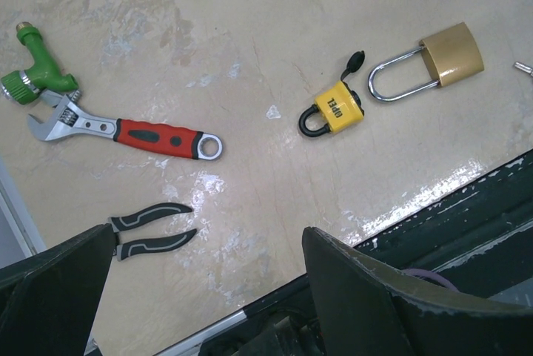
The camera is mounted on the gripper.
A sideways reach starts at the brass padlock at x=448, y=50 and ends at the green nozzle. Which image direction is that, right or left?
(A) right
(B) left
(B) left
After rotating the image a quarter turn to the left, would the green nozzle sit above or below the brass padlock at x=448, y=50?
(A) above
(B) below
(B) below
